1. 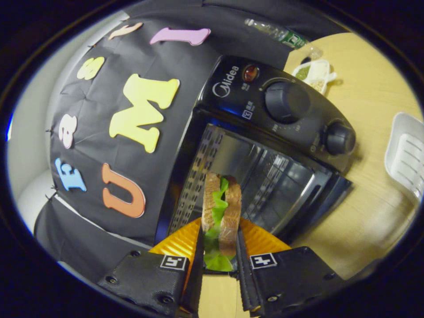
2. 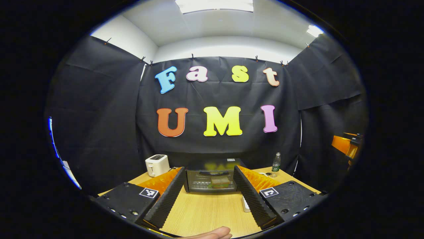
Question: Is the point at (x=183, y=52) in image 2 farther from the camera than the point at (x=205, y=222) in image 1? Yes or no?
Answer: yes

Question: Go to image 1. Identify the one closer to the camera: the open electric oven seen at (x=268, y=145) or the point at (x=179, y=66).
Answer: open electric oven seen at (x=268, y=145)

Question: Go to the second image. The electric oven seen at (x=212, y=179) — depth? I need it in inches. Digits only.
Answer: 19.2

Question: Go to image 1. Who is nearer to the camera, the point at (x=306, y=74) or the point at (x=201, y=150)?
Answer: point at (x=201, y=150)

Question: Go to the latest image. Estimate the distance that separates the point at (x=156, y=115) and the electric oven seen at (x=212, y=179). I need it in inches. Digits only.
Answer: 34.6

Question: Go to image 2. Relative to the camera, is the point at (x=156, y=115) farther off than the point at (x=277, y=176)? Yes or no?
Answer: yes

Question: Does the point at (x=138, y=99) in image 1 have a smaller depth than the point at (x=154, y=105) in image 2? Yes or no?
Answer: yes

